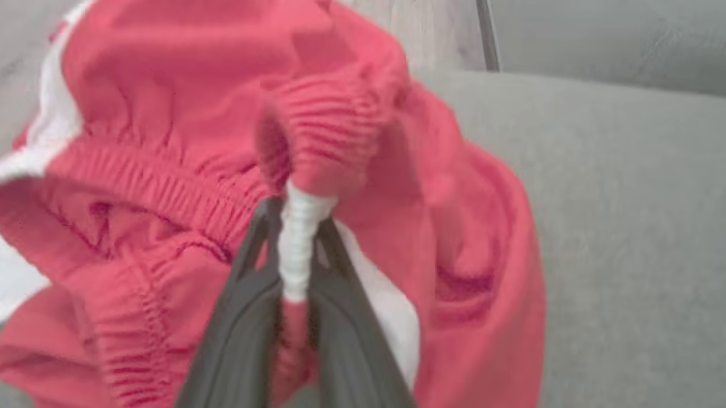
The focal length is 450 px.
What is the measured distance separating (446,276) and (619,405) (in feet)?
0.263

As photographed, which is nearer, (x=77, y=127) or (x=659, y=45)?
(x=77, y=127)

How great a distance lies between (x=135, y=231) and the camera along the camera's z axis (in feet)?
0.465

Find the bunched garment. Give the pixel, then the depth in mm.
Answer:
(180, 101), 146 mm

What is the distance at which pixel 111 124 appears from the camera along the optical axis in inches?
5.37

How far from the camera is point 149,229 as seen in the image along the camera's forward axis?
0.141m

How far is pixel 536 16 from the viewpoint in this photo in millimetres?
603

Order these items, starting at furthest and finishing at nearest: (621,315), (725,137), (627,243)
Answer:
(725,137)
(627,243)
(621,315)

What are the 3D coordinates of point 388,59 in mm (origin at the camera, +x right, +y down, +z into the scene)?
(11, -64, 198)

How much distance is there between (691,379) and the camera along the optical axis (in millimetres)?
186

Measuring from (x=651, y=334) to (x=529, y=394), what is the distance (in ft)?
0.235

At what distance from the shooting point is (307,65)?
16.9 cm

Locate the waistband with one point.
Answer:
(297, 229)

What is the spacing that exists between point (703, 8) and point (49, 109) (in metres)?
0.543

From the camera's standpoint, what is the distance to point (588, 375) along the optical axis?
0.600 feet

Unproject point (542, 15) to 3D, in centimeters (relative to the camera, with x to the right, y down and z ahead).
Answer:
(22.6, -24.0, 58.8)

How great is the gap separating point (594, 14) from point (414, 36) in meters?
0.499

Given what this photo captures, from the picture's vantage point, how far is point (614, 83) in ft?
1.547

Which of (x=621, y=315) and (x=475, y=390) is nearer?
(x=475, y=390)
